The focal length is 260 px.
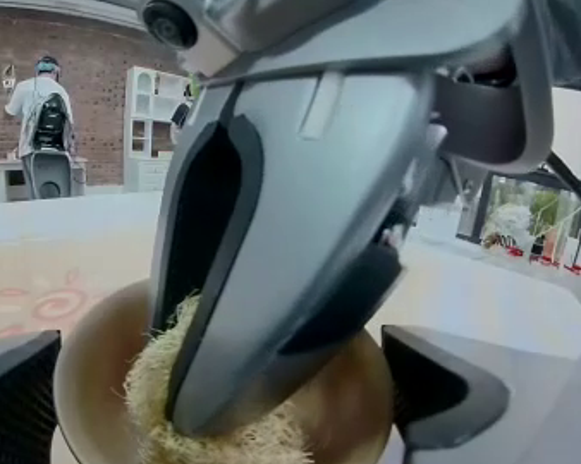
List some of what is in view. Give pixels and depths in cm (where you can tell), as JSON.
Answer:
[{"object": "tan bowl", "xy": [93, 437]}, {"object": "scrubber", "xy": [284, 456]}, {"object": "beige tablecloth", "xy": [0, 291], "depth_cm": 12.5}]

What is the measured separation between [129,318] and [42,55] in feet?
12.152

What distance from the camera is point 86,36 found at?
2.016m

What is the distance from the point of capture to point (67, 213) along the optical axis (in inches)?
12.72

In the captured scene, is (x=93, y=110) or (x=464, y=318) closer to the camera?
(x=464, y=318)

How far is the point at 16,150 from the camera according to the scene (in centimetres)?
177.6

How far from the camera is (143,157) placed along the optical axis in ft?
9.706

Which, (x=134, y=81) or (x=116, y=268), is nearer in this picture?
(x=116, y=268)

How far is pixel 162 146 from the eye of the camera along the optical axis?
3160 mm

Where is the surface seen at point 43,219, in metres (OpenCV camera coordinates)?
(-0.369, -0.013, 0.283)

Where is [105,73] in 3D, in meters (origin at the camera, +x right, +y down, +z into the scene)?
(-2.258, -2.026, 2.383)

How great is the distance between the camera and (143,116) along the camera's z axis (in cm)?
279.4

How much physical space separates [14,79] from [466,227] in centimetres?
483.4

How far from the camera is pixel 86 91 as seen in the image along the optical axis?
2.273 metres

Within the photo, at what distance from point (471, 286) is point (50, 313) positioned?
418 millimetres

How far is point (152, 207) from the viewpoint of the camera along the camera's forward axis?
435mm

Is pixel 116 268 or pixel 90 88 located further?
pixel 90 88

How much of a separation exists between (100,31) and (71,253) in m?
3.782
